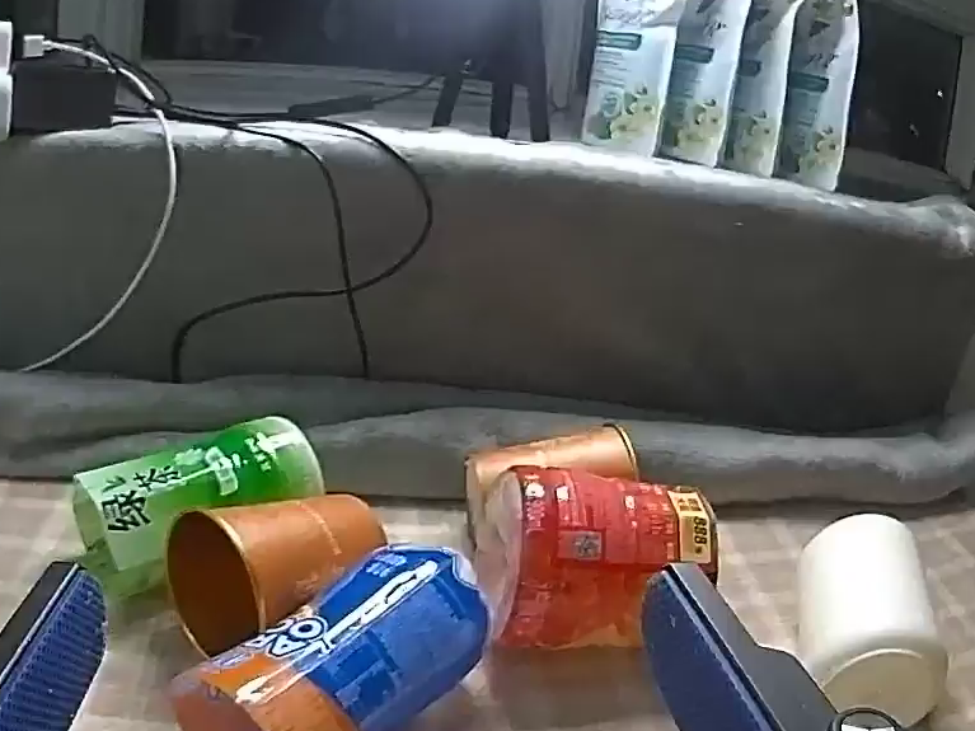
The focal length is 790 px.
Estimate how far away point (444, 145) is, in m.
0.448
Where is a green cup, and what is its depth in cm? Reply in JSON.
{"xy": [130, 504], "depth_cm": 33.4}
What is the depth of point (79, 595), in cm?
10.2
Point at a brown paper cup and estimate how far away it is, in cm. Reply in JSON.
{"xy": [257, 584], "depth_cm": 29.2}
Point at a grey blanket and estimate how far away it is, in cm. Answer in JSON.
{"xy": [384, 435], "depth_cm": 44.5}
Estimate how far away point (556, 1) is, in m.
1.111
